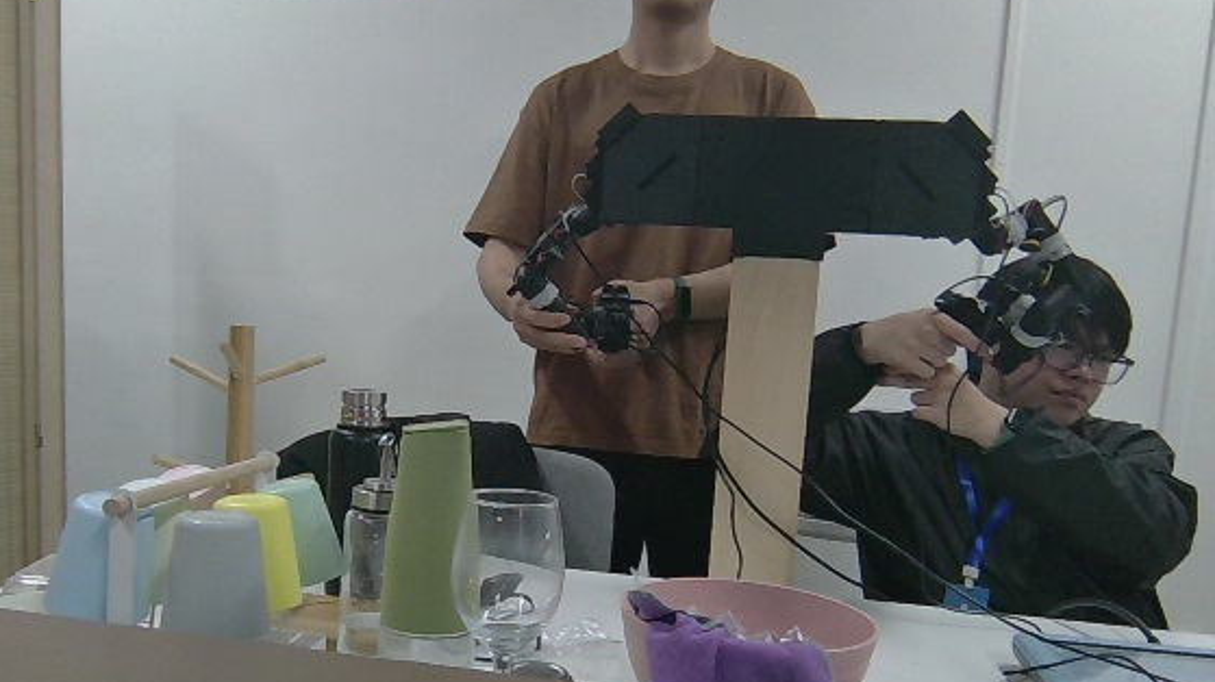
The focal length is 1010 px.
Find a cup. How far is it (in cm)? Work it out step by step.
Location: (218, 596)
Edges: (168, 574), (261, 574)
Size in pixels = 261 - 168 = 93 px
Real size: about 6.2 cm
Distance = focal length * real size / size in pixels = 1010 * 6.2 / 93 = 67.3 cm
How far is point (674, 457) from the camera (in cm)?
154.0
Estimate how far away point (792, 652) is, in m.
0.683
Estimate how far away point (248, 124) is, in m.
2.533
